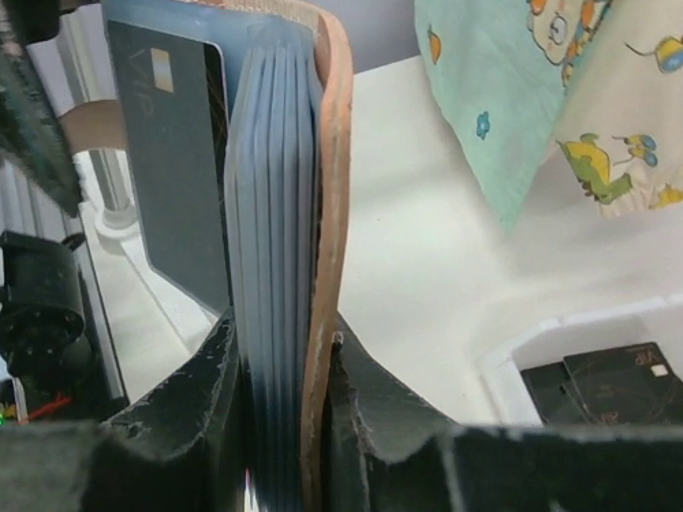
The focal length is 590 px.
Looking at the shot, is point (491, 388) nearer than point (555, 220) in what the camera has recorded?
Yes

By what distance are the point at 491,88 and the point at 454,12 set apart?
0.096 m

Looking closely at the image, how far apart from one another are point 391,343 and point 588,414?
0.550 feet

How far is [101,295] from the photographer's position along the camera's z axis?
0.565 meters

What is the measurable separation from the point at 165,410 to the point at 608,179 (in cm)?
45.9

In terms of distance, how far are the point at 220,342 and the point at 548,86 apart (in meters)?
0.398

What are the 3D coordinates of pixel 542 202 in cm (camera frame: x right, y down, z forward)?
(21.3, -5.7, 64.8)

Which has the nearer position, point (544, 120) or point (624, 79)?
point (624, 79)

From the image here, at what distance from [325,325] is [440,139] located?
63.8cm

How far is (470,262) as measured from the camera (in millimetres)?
599

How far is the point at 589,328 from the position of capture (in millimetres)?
485

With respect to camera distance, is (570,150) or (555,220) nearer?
(570,150)

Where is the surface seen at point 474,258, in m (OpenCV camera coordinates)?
(0.131, 0.003, 0.602)

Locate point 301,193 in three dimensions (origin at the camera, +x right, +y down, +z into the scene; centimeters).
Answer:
(-0.6, -0.9, 8.5)

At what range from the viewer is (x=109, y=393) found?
0.500 metres

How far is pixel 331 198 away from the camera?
3.38 inches

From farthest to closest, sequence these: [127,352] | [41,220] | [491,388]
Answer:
1. [41,220]
2. [127,352]
3. [491,388]

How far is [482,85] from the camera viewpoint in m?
0.546

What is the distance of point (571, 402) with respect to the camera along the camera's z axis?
494 millimetres

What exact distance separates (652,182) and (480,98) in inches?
6.59

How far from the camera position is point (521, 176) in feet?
1.630

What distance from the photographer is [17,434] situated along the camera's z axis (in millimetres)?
33

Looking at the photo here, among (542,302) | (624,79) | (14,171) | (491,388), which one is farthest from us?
(14,171)
